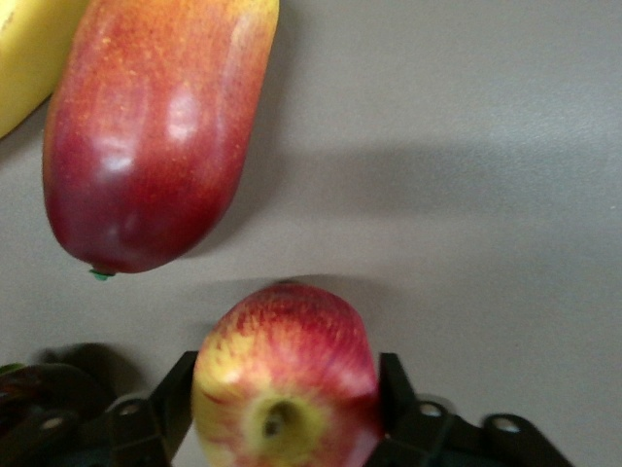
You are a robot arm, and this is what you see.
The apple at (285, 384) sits 11.6 centimeters from the camera.
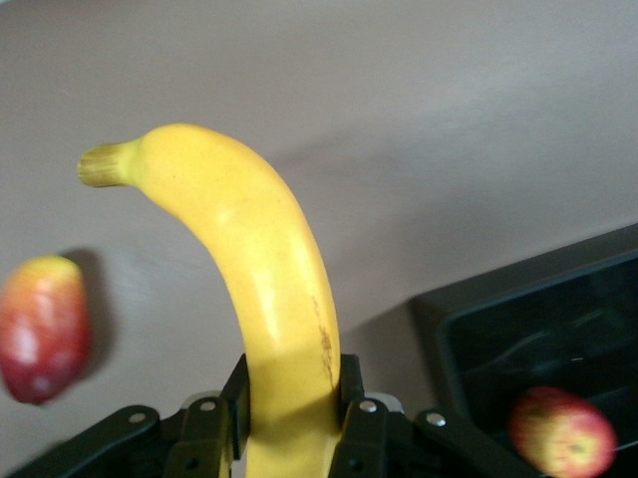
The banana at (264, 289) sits 12.9 centimeters from the camera.
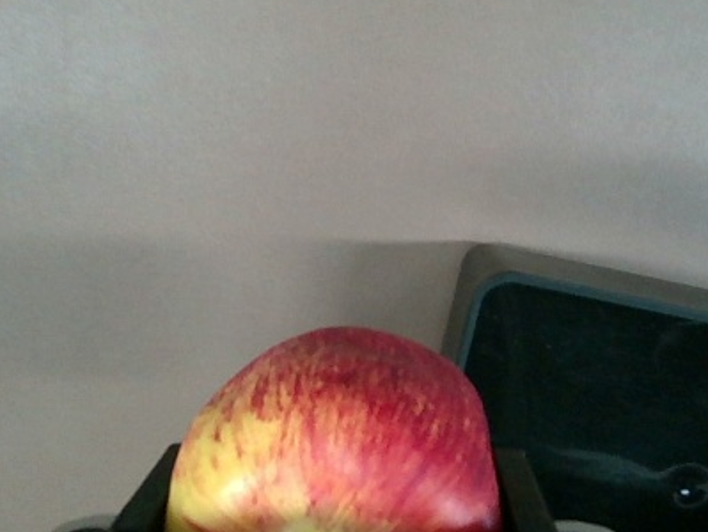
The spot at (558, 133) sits 34.9 centimeters from the camera.
